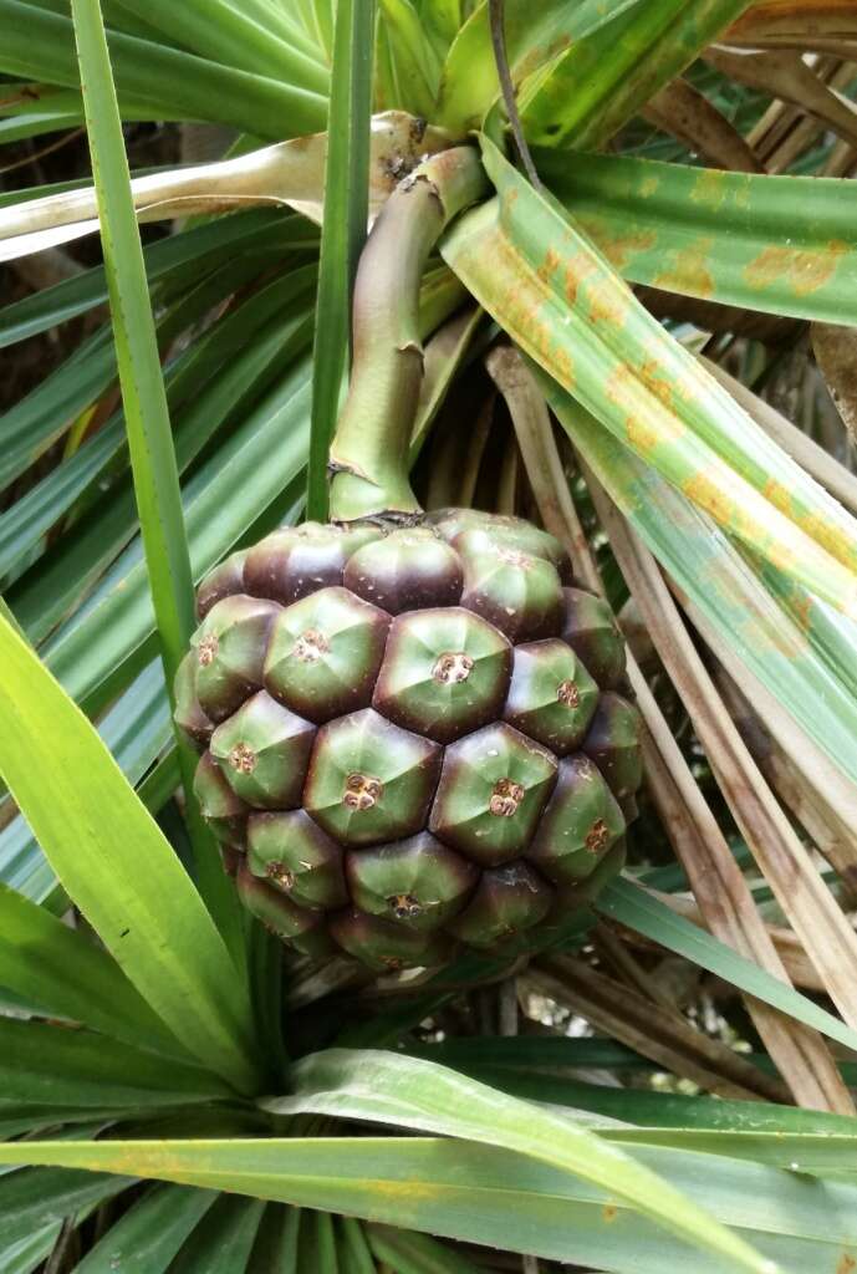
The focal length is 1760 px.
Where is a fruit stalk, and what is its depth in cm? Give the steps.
Pixel: (393, 340)
Edge pixels: (356, 519), (432, 157)
Span in the image = √((432 − 356)² + (519 − 157)²) = 370 px
Physical span ≈ 14.9 cm
Depth = focal length × physical span / span in the image = 1760 × 14.9 / 370 = 70.9 cm
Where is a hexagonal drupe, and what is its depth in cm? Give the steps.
Pixel: (326, 653)
Edge pixels: (292, 711), (358, 597)
Span in the image = √((358 − 292)² + (711 − 597)²) = 132 px
Physical span ≈ 4.5 cm
Depth = focal length × physical span / span in the image = 1760 × 4.5 / 132 = 60.0 cm
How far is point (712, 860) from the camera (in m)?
0.73
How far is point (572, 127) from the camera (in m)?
0.78
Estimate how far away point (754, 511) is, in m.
0.56
